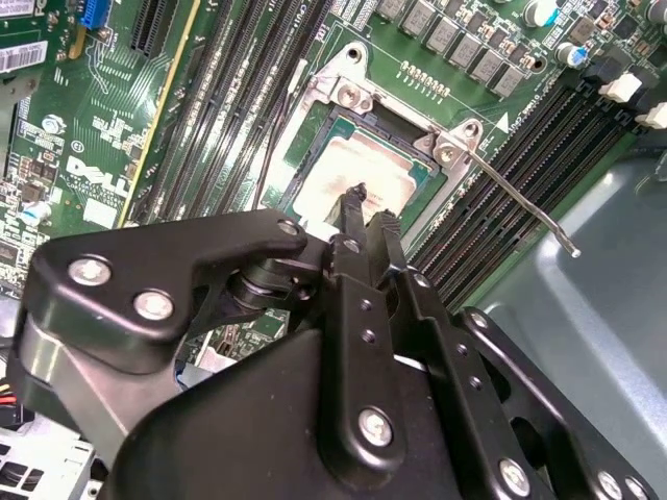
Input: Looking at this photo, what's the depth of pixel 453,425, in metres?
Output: Looks like 0.077 metres.
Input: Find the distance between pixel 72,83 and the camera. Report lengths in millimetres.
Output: 158 millimetres or so.
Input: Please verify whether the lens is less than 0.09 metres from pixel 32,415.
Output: no
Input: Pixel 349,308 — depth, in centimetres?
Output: About 9.1 centimetres from the camera.
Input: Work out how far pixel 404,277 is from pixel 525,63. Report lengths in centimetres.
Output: Straight line: 9.6 centimetres.
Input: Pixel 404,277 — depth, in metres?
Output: It's about 0.129 metres away.
